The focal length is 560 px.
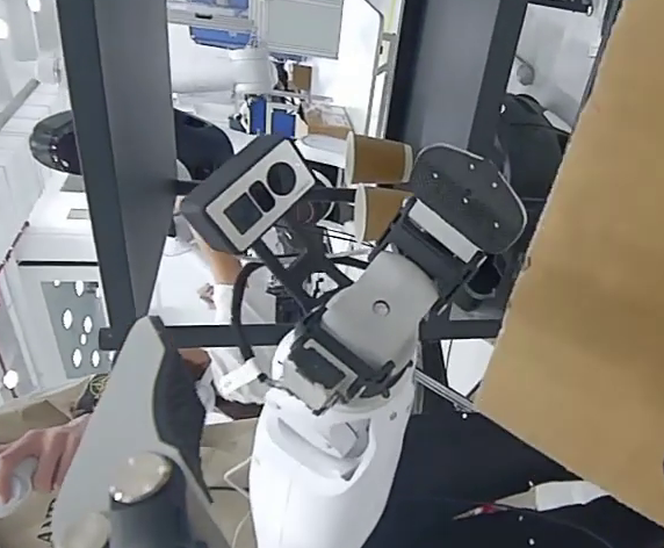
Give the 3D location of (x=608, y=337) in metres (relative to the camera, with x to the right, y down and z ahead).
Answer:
(0.073, 0.019, 0.142)

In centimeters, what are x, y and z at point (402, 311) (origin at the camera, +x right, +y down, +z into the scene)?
(3.3, 2.0, 28.3)

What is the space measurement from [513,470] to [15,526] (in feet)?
2.189

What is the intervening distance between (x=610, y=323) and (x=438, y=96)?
531mm

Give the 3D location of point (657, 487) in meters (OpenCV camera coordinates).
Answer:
(0.096, 0.067, 0.154)

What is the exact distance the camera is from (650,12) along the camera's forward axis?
0.099 meters

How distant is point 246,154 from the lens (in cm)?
31.1

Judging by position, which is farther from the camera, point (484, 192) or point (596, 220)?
point (484, 192)

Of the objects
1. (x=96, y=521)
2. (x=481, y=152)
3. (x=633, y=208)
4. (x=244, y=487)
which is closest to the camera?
(x=96, y=521)

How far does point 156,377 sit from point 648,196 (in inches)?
4.21

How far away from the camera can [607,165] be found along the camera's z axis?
12.0 centimetres

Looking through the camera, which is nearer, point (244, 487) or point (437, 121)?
point (437, 121)

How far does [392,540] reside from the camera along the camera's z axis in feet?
2.715

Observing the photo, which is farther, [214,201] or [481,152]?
[481,152]

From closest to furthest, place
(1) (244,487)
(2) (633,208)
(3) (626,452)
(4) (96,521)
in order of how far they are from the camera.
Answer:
(4) (96,521)
(2) (633,208)
(3) (626,452)
(1) (244,487)

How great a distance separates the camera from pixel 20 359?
5.242 metres

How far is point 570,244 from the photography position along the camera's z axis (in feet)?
0.450

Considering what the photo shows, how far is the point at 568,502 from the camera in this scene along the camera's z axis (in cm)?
90.3

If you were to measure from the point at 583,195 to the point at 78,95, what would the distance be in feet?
1.406

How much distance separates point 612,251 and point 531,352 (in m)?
0.048

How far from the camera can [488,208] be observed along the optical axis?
24.8 cm

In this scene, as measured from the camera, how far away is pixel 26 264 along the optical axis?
501.1 centimetres

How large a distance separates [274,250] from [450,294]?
0.110 m
